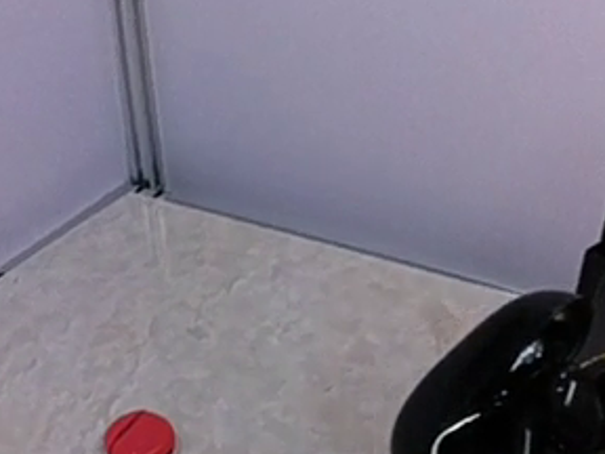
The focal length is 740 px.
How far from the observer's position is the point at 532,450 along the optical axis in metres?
0.129

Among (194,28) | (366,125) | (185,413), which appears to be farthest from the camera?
(194,28)

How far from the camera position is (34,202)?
0.781 metres

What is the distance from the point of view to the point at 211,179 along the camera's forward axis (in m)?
0.888

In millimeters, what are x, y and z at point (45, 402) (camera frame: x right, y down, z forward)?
(-202, 134, 547)

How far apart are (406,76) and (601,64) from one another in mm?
189

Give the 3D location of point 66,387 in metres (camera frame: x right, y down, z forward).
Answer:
(-0.189, 0.125, 0.561)

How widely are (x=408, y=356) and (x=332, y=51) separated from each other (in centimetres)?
32.0

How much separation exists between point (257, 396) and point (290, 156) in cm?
33.6

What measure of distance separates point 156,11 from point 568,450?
2.553ft

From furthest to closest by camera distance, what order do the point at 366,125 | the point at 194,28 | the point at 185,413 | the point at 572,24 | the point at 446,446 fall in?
the point at 194,28
the point at 366,125
the point at 572,24
the point at 185,413
the point at 446,446

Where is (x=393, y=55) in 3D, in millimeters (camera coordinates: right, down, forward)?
(87, -165, 698)

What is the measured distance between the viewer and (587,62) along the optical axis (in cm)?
60.4

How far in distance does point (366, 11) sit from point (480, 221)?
0.771 feet

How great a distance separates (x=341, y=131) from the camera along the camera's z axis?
30.17 inches

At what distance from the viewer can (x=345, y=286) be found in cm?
67.0

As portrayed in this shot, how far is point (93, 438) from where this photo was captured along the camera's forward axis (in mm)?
511

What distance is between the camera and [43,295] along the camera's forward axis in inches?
26.73

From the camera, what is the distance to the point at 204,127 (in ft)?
2.812

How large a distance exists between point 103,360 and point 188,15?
1.325 ft

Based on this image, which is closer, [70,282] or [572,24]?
[572,24]

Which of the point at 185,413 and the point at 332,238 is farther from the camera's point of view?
the point at 332,238

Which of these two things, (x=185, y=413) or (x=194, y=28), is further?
(x=194, y=28)
